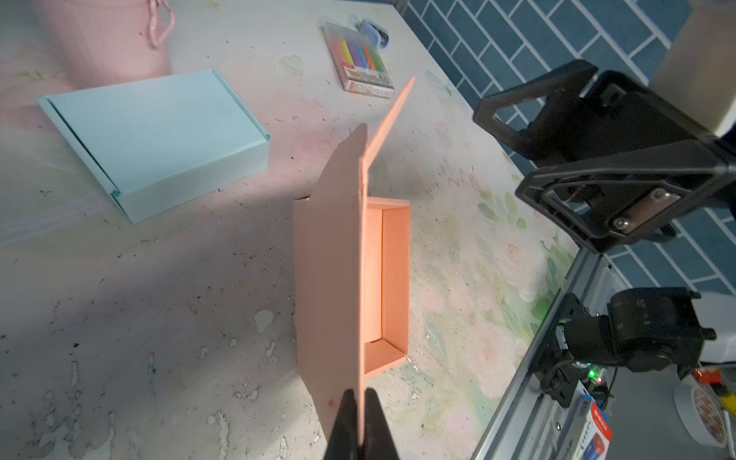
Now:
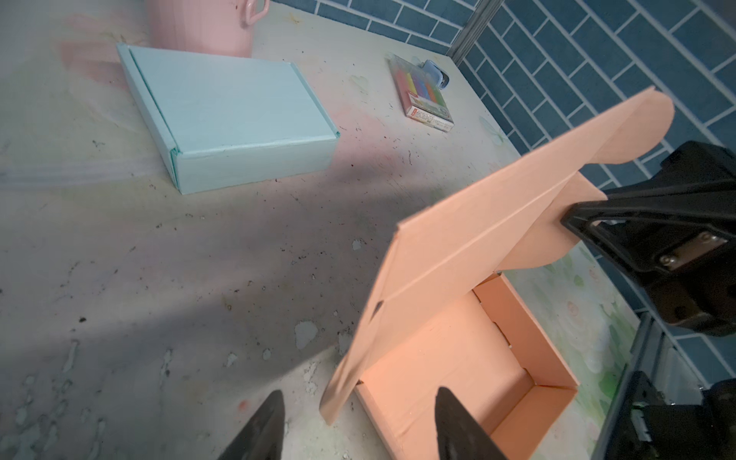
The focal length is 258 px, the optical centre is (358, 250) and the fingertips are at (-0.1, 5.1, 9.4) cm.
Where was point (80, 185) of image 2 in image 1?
[40, 235]
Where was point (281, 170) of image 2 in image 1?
[222, 180]
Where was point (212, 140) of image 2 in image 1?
[147, 174]
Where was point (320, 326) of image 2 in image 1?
[276, 311]
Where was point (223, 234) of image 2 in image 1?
[178, 251]
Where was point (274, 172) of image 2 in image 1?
[216, 183]
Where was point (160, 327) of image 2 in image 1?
[140, 338]
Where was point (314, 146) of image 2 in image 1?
[247, 153]
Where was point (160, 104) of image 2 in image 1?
[92, 150]
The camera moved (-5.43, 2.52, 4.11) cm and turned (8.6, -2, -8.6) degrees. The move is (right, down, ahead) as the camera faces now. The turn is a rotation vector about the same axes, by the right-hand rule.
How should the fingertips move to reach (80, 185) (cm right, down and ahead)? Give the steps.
In image 1: (40, 235)
Lens distortion: small, but non-square pixels can throw off triangulation
Depth ≈ 18.5 cm
Right of the camera ≈ -19.9 cm
Down from the camera ≈ -4.5 cm
Offset = (right, down, depth) - fingertips = (-19.9, -4.5, 18.5) - (-0.1, 5.1, 9.4) = (-19.8, -9.6, 9.1) cm
Between the fingers? no
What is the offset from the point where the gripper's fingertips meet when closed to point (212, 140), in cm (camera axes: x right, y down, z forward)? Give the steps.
In image 1: (147, 174)
Lens distortion: small
Without the rotation = (147, 174) rotated by (-8.6, 2, 8.6) degrees = (179, 188)
Parallax in y = 188 - 140 = 48 px
Pixels from centre = 188 - 250 = -62 px
Depth = (focal length · move down - pixels from centre · move ahead) / parallax = (258 · 2.52 - (-62) · 4.11) / 48 = (650.16 - (-254.82)) / 48 = 904.98 / 48 = 18.9 cm
Right of the camera ≈ -10.7 cm
Down from the camera ≈ -7.6 cm
Offset = (right, down, depth) - fingertips = (-10.7, -7.6, 18.9) - (-0.1, 5.1, 9.4) = (-10.6, -12.7, 9.5) cm
Between the fingers? no
